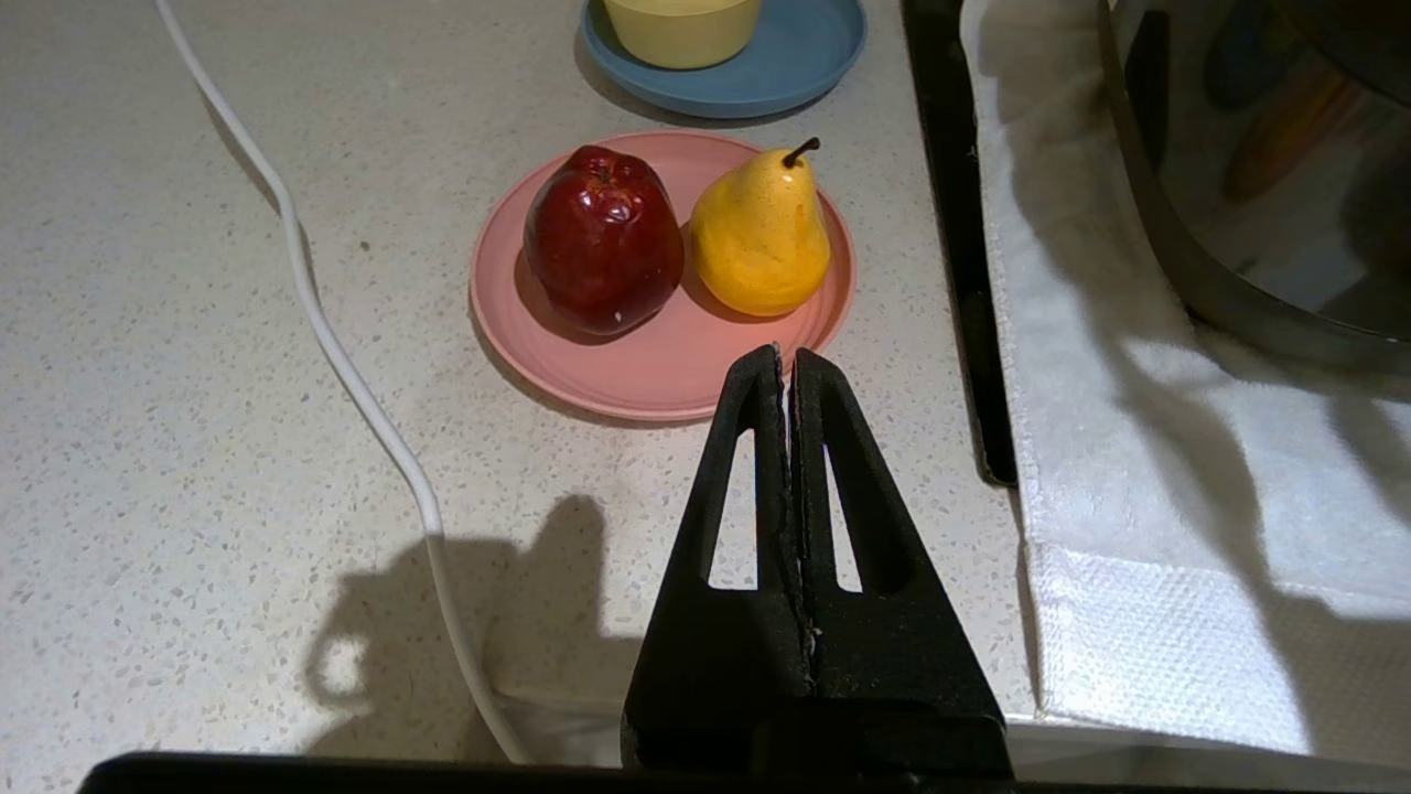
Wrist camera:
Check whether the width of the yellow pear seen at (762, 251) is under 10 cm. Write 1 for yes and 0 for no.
1
